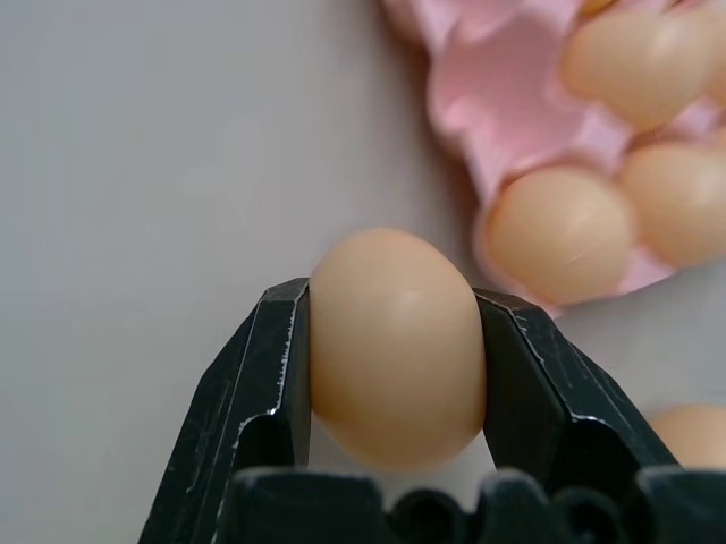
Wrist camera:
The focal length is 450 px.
Between the spot at pixel <401, 456> and the egg at <396, 346>, the distance is 21 millimeters.
The egg at <396, 346> sits 79 millimeters from the camera.
The distance from the camera to the spot at pixel <509, 372> comes out to 74 millimeters.
The spot at pixel <323, 379> and the spot at pixel <453, 37> are 108 millimeters apart.
The Euclidean distance from the spot at pixel <646, 425> to the spot at pixel <622, 289> measures 83 millimeters.
